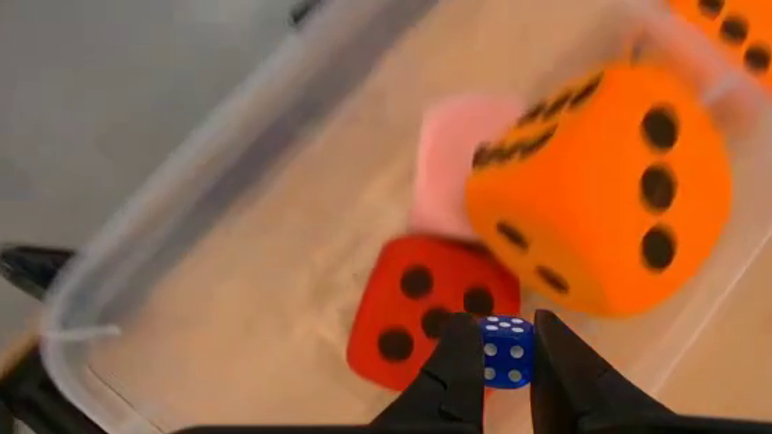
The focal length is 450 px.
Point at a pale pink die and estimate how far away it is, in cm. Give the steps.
Position in the image: (466, 120)
Edge pixels: (453, 238), (476, 93)
Apparent span = √((476 - 453)² + (238 - 93)²) = 147 px
Physical span ≈ 8.0 cm
Distance = focal length · physical span / apparent span = 450 · 8.0 / 147 = 24.5 cm
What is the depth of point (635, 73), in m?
0.175
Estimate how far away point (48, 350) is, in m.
0.269
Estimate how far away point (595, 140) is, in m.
0.161
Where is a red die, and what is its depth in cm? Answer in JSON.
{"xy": [436, 278], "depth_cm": 23.2}
